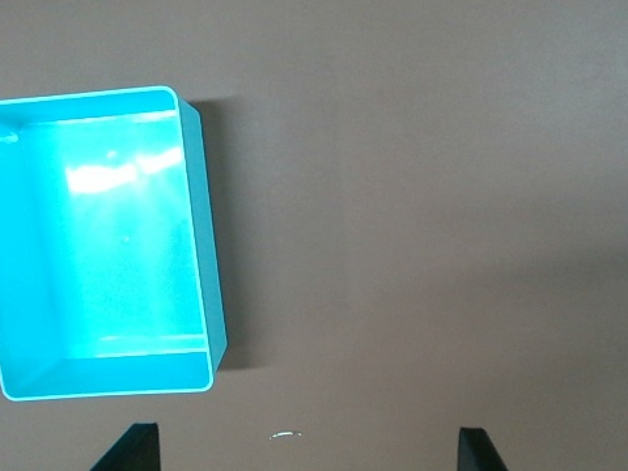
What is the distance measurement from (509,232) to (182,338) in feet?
1.412

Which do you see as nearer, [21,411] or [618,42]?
[618,42]

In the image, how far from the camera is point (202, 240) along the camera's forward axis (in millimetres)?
589

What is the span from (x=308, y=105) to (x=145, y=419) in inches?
18.02

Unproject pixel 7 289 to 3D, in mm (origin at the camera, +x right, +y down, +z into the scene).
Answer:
(-354, 63, 599)

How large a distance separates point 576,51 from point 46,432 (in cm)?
82.2

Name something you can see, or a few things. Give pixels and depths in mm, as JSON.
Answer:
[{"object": "turquoise bin", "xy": [209, 274], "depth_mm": 603}]

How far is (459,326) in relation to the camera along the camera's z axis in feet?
2.038

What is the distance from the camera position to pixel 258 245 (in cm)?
63.0

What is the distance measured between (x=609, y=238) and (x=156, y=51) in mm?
582

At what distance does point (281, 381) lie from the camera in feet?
2.132

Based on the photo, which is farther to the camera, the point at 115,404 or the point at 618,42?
the point at 115,404

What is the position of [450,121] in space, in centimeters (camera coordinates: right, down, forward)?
(16.0, -13.3, 59.2)

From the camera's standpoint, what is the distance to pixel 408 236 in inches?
24.13

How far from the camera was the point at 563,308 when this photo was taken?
23.92 inches

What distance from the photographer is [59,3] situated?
2.013 feet

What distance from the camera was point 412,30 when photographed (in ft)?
1.914
